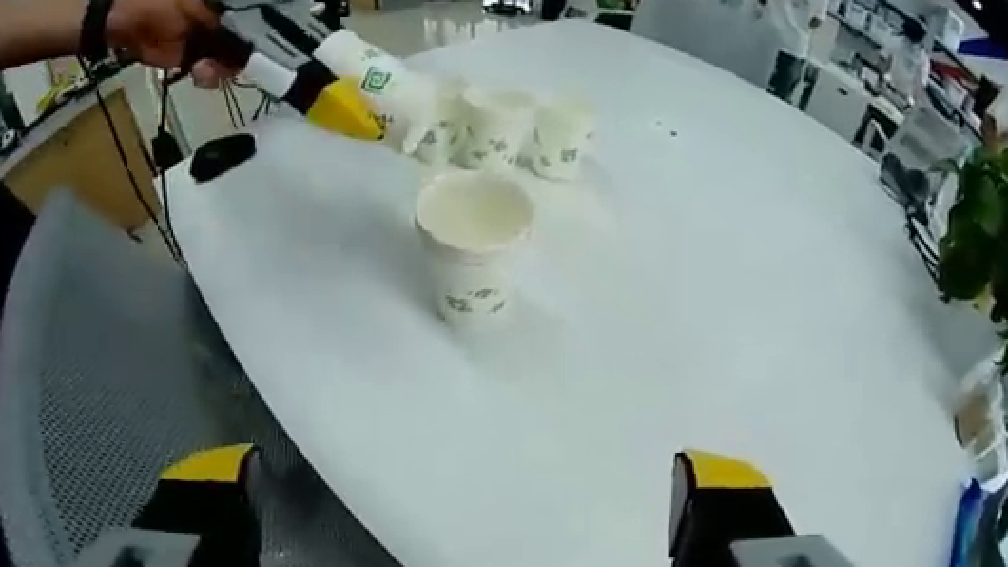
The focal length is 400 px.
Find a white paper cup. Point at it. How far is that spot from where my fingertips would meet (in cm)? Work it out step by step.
Where the fingertips would meet: at (499, 420), depth ≈ 12.8 cm
White paper cup: at (472, 215), depth ≈ 24.0 cm
Forward = object depth − fingertip depth = 24.0 − 12.8 = 11.2 cm
Right of the fingertips ≈ -0.7 cm
Down from the fingertips ≈ -8.0 cm
Total distance = √(forward² + right² + down²) = √(11.2² + (-0.7)² + (-8.0)²) = 13.8 cm
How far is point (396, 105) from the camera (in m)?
0.235
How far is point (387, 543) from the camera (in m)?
0.188
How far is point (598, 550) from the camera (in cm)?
18.2
